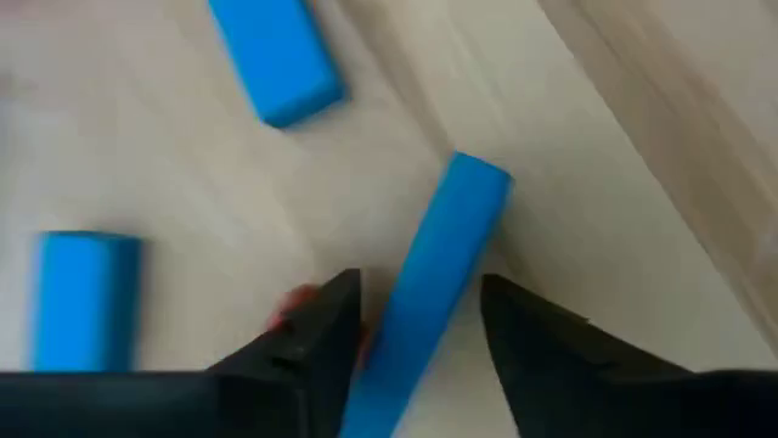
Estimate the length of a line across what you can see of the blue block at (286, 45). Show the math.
Actual span ≈ 2.4 cm
Endpoints: (237, 68), (319, 31)
Span in pixels = √((319 - 237)² + (68 - 31)²) = 90 px
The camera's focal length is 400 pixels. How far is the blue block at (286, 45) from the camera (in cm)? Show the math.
Depth = focal length · actual span / span in pixels = 400 · 2.4 / 90 = 10.7 cm
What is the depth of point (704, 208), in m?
0.102
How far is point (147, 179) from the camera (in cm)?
12.3
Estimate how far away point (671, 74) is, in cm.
10.3
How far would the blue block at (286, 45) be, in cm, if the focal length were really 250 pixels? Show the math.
Depth = focal length · actual span / span in pixels = 250 · 2.4 / 90 = 6.7 cm
